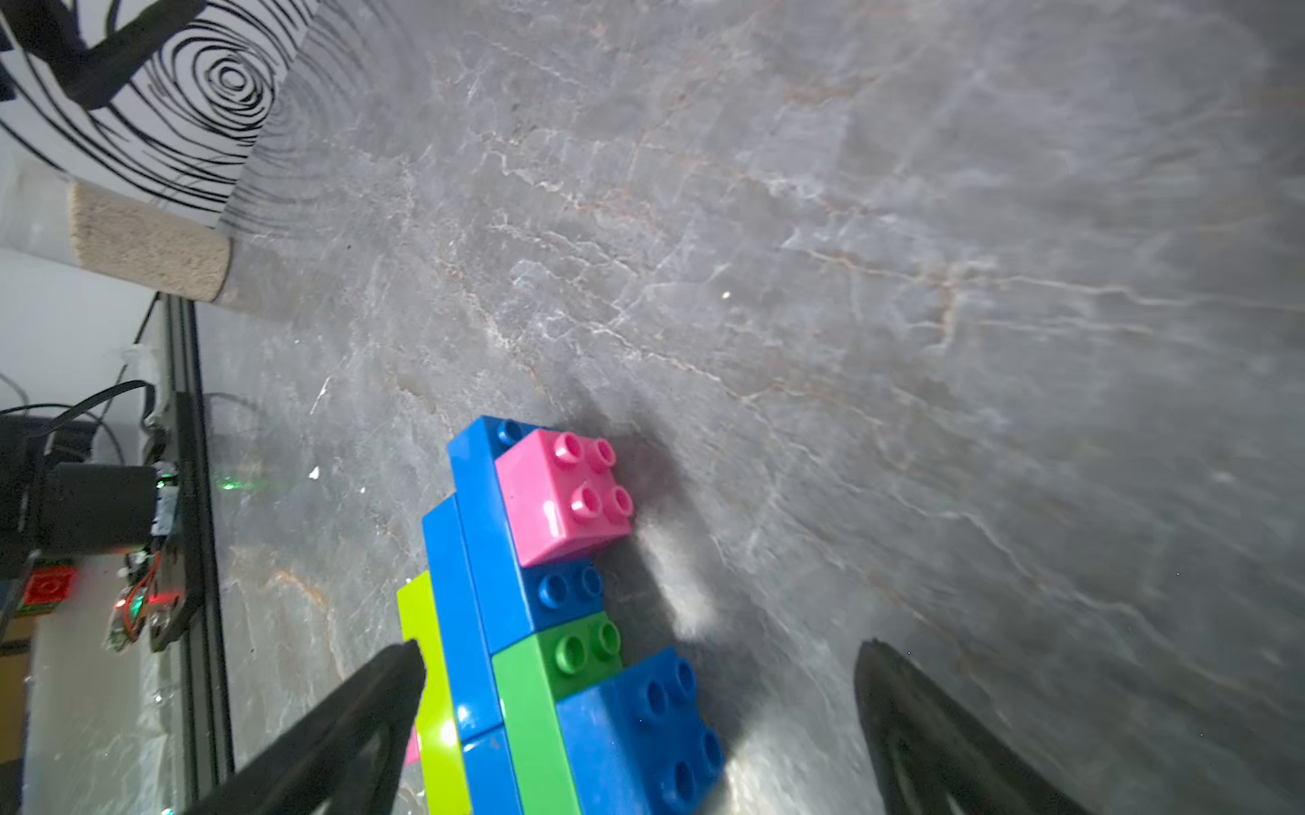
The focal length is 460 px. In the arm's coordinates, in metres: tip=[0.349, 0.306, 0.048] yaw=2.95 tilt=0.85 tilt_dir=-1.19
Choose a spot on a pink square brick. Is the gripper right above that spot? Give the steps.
Pink square brick: at (568, 507)
Spot straight below the gripper: (715, 630)
Offset right in the image ≈ -0.030 m
Offset up in the image ≈ 0.031 m
Image right, in the arm's axes = (cos(yaw), sin(yaw)) = (cos(2.95), sin(2.95)) = (-0.982, 0.190)
Image up, in the arm's axes = (-sin(yaw), cos(yaw)) = (-0.190, -0.982)
Move = offset right × image right + offset up × image up = -0.030 × (-0.982, 0.190) + 0.031 × (-0.190, -0.982) = (0.024, -0.036) m
Goal = tip + move = (0.349, 0.306) + (0.024, -0.036) = (0.373, 0.270) m
Distance to move = √(0.024² + (-0.036)²) = 0.043 m
Lined up (within 0.02 m)? 0.043 ≥ 0.02, so no
